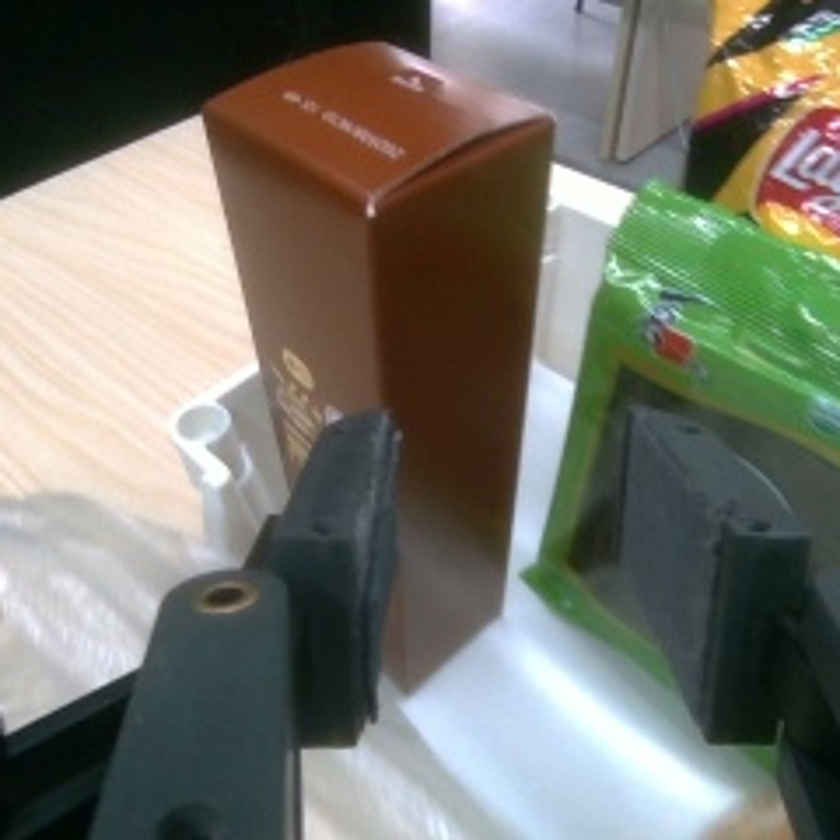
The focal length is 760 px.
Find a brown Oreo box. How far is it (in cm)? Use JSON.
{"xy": [383, 162], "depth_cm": 13.4}
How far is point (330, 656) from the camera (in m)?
0.077
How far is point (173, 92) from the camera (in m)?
1.229
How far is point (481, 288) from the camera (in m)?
0.161
